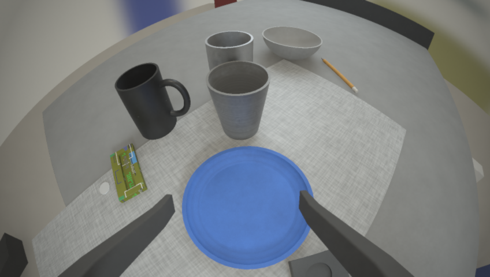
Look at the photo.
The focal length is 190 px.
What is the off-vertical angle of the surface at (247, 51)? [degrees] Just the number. 0
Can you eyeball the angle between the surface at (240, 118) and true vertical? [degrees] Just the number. 8
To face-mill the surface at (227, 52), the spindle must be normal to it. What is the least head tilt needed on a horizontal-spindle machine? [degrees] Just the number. 0
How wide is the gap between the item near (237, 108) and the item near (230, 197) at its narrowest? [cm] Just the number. 1.8
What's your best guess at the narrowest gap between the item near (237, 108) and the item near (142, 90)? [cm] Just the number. 3.5
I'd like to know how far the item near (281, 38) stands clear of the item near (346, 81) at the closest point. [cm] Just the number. 2.8
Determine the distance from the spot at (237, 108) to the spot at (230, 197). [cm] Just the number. 10.4
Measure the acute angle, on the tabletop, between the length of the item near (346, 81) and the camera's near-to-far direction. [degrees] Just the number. 15
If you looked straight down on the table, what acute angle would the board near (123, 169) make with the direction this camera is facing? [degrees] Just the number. 33
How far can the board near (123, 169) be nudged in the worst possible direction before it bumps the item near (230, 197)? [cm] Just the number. 5.8
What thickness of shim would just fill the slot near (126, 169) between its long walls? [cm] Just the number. 1.6
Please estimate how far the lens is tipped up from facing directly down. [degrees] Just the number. 38
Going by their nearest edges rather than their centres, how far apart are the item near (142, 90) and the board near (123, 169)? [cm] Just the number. 2.2
